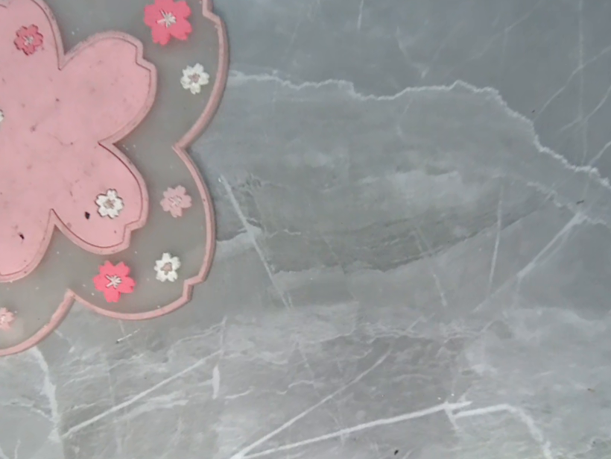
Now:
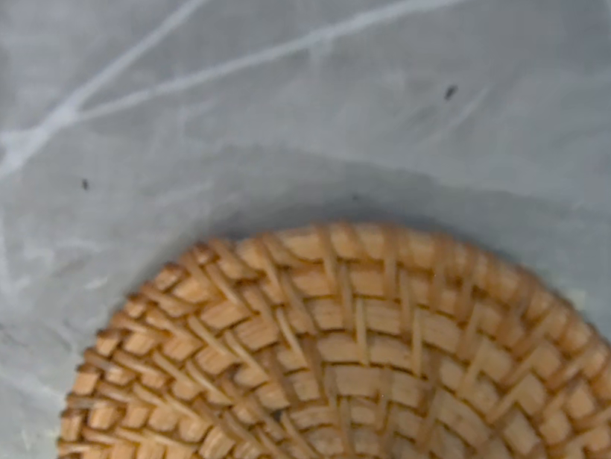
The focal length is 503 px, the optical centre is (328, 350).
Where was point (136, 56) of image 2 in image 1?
[270, 436]
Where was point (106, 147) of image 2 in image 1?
out of view
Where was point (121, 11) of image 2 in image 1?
[266, 420]
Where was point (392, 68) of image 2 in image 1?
[372, 443]
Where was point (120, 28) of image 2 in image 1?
[265, 426]
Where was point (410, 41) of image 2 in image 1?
[379, 434]
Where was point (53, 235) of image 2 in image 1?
out of view
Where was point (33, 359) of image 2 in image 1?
out of view
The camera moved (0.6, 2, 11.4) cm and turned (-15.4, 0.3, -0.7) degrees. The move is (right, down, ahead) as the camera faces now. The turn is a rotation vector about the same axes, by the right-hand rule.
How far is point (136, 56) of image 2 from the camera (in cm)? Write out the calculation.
Match in image 1: (270, 436)
Lens distortion: small, but non-square pixels can throw off triangulation
Depth ≈ 7.5 cm
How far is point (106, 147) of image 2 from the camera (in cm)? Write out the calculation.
Match in image 1: out of view, so can't triangulate
Depth ≈ 8.0 cm
